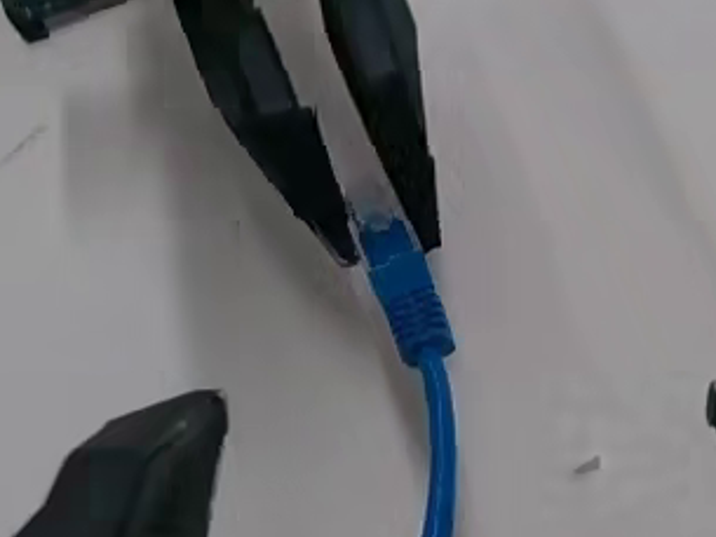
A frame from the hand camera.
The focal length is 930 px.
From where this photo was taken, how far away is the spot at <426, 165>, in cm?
About 19.5 cm
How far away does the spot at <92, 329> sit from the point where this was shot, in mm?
About 201 mm
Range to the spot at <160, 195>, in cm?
About 22.2 cm
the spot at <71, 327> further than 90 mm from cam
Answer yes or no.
Yes
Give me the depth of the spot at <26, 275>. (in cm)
About 20.8 cm
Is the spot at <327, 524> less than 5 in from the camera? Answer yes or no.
No
